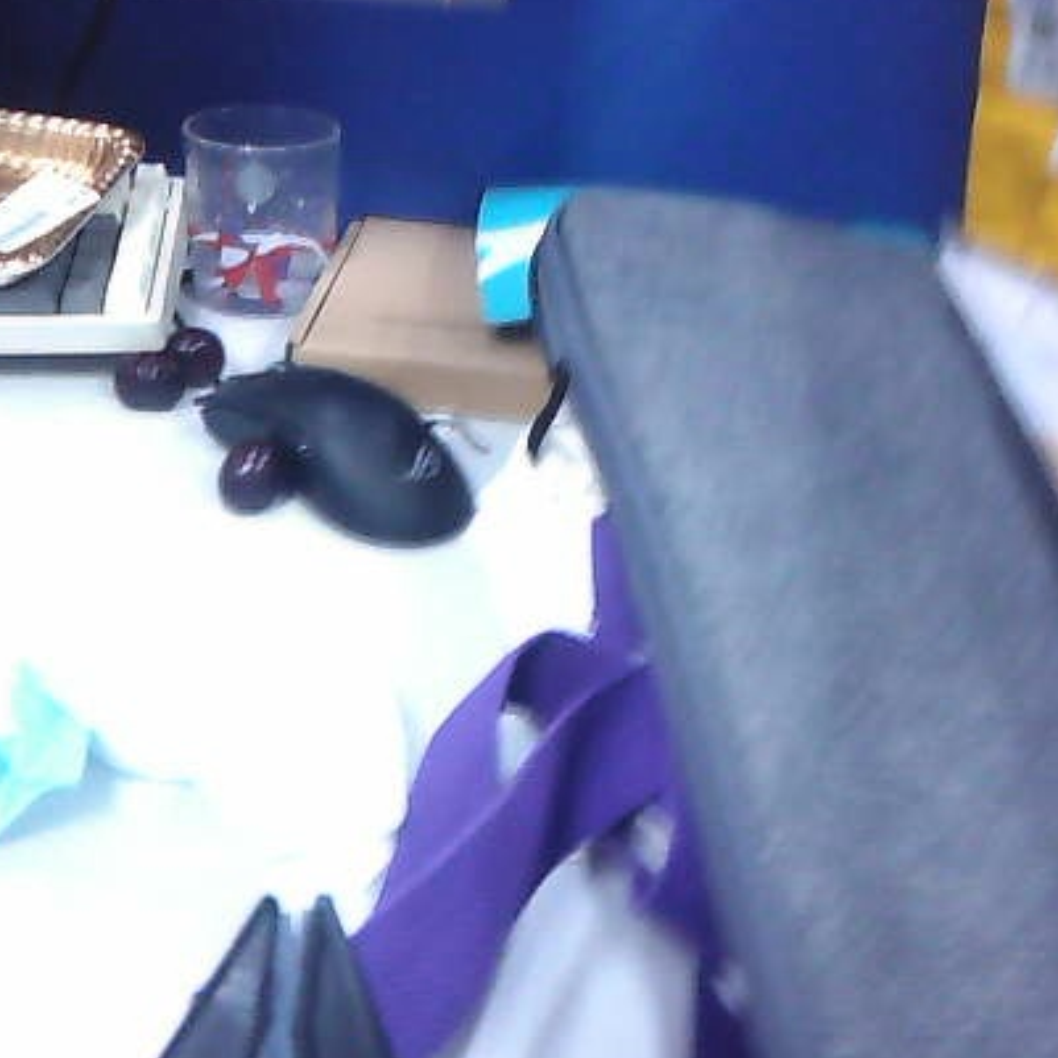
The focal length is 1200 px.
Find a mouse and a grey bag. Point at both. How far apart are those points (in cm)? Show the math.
Mouse: at (352, 460), depth ≈ 44.3 cm
Grey bag: at (813, 608), depth ≈ 28.1 cm
Offset across the image ≈ 12.0 cm
Depth offset = 44.3 − 28.1 = 16.2 cm
Straight-line distance = √(offset across the image² + depth offset²) = √(12.0² + 16.2²) = 20.2 cm
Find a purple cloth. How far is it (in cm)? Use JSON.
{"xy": [523, 798], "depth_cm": 26.6}
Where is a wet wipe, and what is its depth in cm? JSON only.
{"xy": [254, 737], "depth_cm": 34.5}
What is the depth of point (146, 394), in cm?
51.7
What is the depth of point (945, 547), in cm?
30.7
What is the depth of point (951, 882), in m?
0.225
